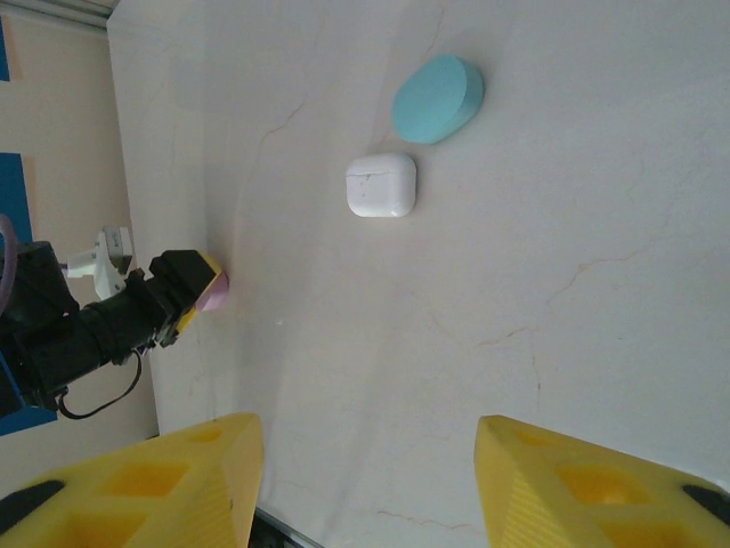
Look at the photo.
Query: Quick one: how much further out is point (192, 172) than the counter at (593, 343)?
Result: 31.4 centimetres
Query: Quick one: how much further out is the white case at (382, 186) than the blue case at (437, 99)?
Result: 4.3 centimetres
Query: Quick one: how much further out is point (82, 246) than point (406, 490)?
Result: 37.7 centimetres
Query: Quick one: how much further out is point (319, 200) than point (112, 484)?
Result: 32.4 centimetres
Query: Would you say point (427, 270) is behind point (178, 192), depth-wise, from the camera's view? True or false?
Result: false
